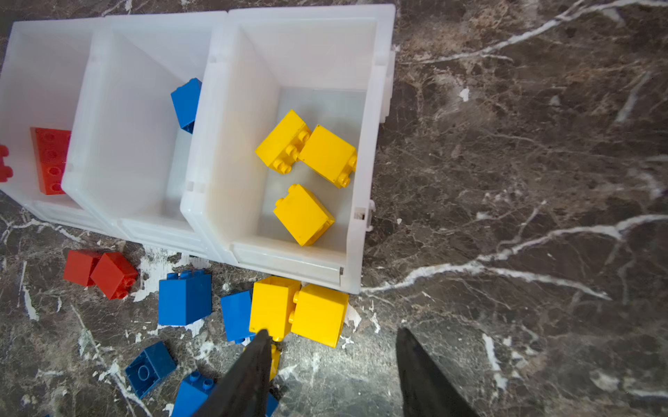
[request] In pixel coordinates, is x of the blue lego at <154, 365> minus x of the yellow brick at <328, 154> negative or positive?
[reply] negative
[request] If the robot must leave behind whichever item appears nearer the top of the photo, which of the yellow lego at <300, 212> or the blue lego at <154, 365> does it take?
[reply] the blue lego
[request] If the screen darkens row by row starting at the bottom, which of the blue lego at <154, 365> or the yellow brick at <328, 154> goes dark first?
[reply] the blue lego
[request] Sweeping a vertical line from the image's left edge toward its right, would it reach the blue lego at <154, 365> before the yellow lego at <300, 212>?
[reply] yes
